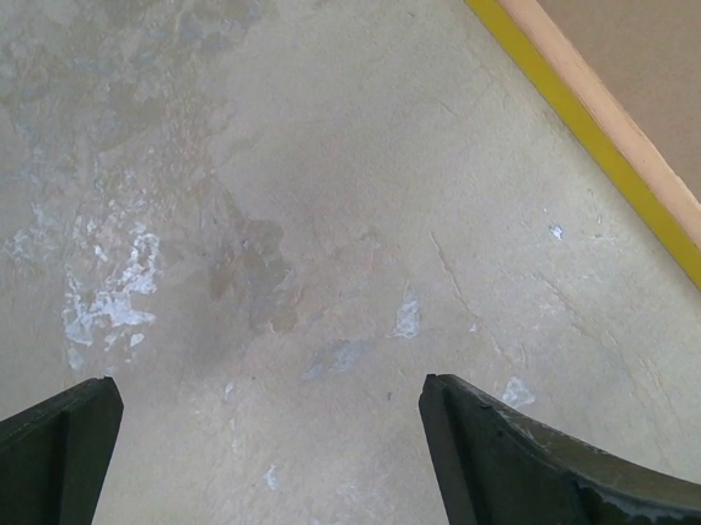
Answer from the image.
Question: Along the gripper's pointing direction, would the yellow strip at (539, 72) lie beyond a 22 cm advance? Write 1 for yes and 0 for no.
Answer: 0

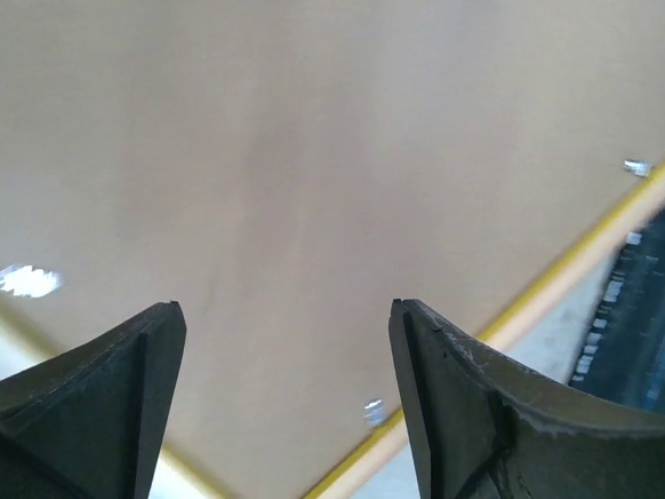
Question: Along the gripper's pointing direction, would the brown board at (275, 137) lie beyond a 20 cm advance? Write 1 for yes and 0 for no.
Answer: 0

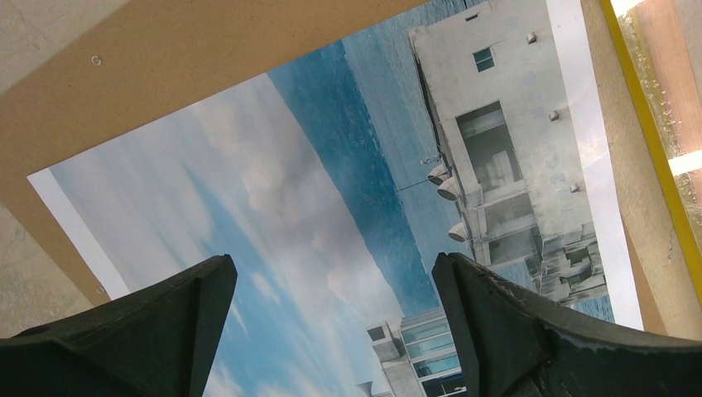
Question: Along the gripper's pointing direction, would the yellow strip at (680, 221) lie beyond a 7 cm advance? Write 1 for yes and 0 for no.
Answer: 0

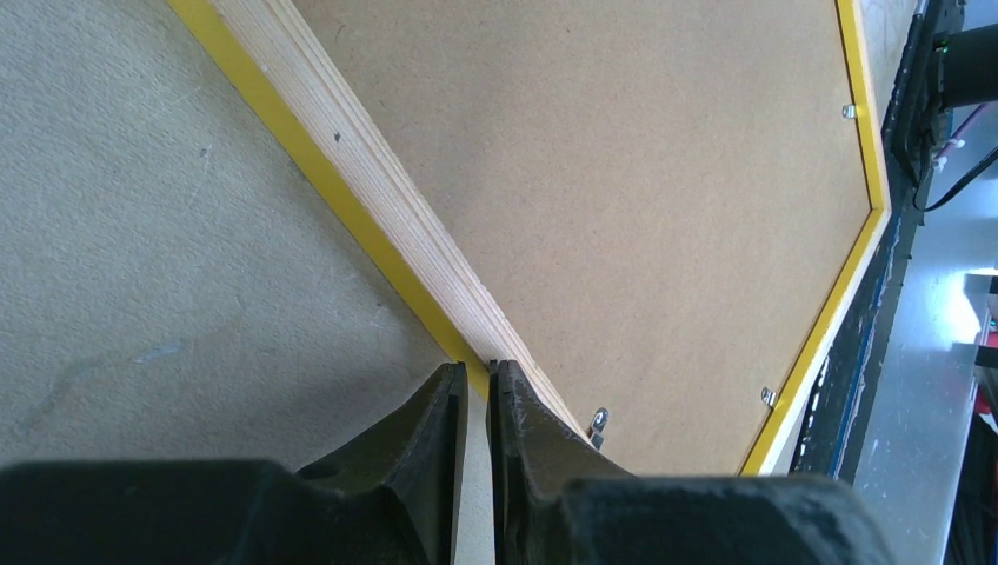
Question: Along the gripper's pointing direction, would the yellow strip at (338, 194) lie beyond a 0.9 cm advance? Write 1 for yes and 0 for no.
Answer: 1

